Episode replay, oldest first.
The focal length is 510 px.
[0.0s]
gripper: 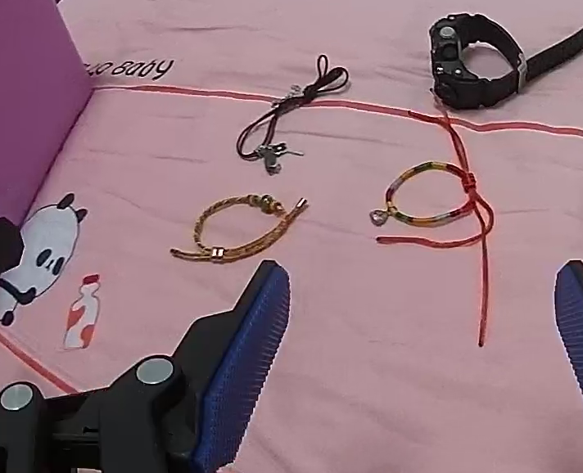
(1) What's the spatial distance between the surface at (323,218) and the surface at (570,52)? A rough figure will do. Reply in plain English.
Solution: Approximately 0.20 m.
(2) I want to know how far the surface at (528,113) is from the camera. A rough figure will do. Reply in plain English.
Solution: It's about 0.28 m away.
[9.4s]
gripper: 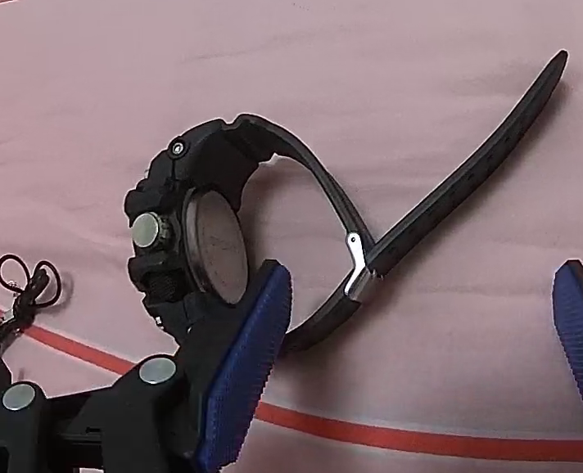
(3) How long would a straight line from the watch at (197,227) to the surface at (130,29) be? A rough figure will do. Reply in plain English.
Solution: About 0.17 m apart.
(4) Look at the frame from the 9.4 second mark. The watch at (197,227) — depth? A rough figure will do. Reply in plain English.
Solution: Maybe 0.13 m.
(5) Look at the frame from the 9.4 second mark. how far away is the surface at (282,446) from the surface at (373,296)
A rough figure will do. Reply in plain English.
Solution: Estimated: 0.05 m.
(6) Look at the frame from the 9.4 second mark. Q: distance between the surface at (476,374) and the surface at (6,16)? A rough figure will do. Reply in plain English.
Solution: It's about 0.42 m.
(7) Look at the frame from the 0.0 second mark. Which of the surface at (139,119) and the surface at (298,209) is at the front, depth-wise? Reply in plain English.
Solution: The surface at (298,209) is closest.
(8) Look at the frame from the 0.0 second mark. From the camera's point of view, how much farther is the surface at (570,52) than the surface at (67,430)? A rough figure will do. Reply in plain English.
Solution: Just about 0.21 m.
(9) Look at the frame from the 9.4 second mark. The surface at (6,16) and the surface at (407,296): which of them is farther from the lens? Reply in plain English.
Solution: Looks like the surface at (6,16).
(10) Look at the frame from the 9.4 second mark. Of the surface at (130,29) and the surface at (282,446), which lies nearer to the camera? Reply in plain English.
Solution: Going with the surface at (282,446).
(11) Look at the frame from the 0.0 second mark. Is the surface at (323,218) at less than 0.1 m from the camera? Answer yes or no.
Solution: No
